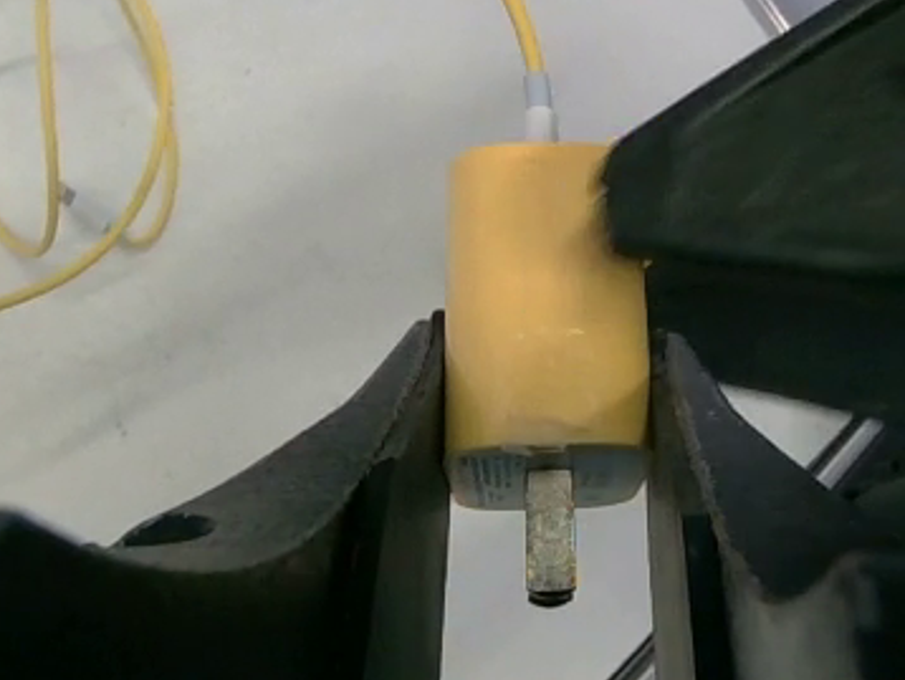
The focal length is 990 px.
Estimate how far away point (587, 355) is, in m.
0.121
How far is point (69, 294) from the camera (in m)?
0.341
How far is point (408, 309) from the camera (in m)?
0.415
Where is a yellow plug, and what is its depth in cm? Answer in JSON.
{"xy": [542, 329], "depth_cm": 12.1}
